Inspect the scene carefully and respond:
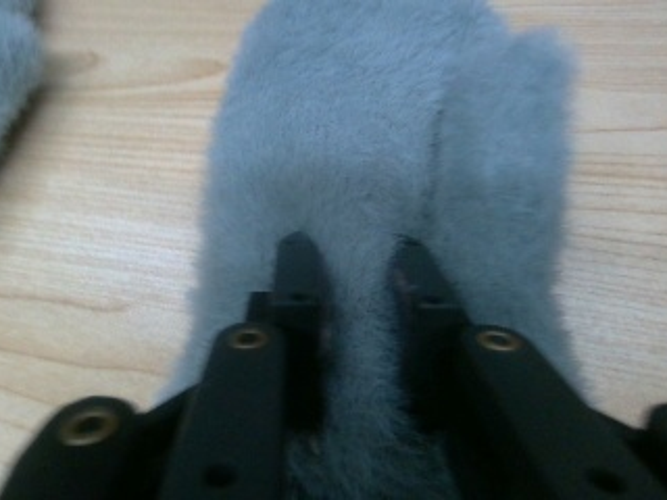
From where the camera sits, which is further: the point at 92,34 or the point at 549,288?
the point at 92,34

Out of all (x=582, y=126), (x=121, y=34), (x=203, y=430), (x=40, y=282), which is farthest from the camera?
(x=121, y=34)

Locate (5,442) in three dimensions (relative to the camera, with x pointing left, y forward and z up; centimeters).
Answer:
(8.0, 10.4, -4.7)

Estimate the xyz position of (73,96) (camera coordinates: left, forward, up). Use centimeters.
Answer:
(9.5, 15.8, 5.6)

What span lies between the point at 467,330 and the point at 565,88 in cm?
11.4

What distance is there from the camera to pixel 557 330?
0.104 meters

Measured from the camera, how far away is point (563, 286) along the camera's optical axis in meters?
0.112

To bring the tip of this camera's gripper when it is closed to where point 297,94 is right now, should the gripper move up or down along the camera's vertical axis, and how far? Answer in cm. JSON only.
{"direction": "up", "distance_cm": 5.5}

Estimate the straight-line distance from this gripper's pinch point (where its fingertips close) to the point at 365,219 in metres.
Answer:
0.016

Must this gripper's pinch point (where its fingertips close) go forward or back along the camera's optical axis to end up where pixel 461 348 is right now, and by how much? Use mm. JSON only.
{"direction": "back", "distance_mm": 41}

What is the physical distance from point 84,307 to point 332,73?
10.3cm

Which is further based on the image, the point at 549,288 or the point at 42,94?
the point at 42,94

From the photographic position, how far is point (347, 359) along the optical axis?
0.091 metres

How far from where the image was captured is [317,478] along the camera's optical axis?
0.277ft

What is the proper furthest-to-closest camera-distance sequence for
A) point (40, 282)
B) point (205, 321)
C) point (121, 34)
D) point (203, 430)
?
point (121, 34), point (40, 282), point (205, 321), point (203, 430)

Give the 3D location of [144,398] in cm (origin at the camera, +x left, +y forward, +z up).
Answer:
(4.2, 9.9, -3.3)

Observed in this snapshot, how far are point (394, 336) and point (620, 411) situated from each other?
55mm

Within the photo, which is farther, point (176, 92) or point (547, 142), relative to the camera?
point (176, 92)

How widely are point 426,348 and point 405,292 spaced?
12 mm

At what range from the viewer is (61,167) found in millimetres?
143

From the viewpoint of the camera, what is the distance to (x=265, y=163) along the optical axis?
123 mm

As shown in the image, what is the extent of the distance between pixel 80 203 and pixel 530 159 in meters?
0.132

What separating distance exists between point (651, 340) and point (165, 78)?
0.170 m

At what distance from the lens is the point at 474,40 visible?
0.154m

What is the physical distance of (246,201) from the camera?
4.60 inches

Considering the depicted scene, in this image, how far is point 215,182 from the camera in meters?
0.126

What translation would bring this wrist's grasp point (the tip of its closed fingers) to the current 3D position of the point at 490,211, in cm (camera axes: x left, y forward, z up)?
(-3.7, 0.0, 1.6)
